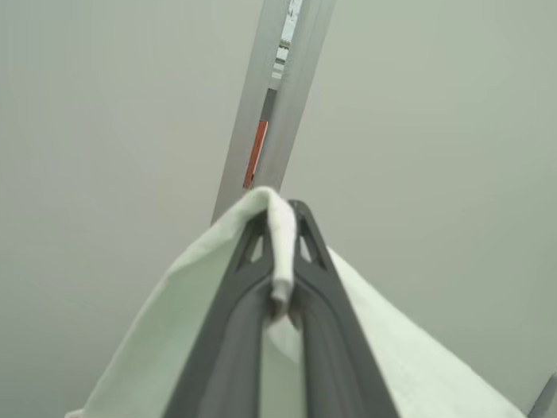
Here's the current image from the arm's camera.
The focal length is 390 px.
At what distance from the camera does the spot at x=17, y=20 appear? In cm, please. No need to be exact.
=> 35
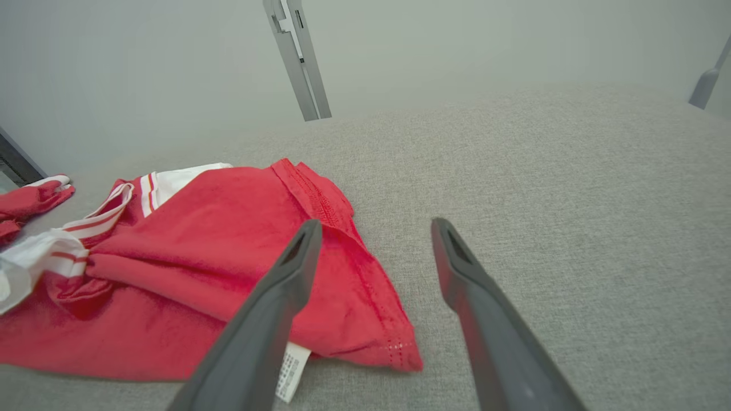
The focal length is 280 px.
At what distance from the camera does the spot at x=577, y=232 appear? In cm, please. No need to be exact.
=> 19
